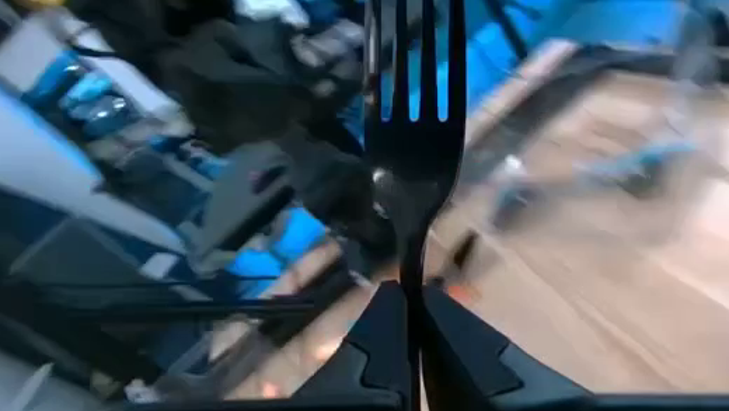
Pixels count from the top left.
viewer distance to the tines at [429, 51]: 10 cm.
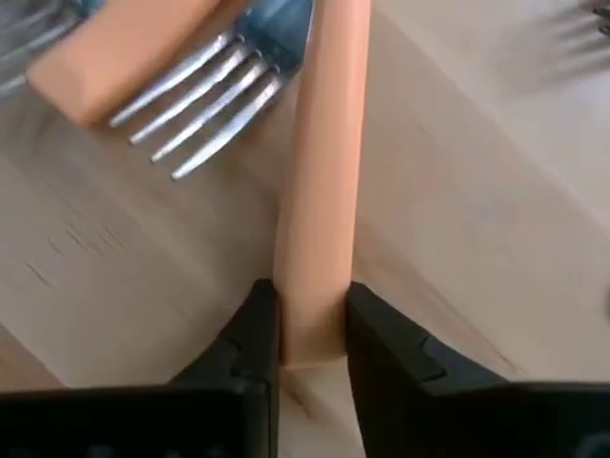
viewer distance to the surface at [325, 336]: 9 cm.
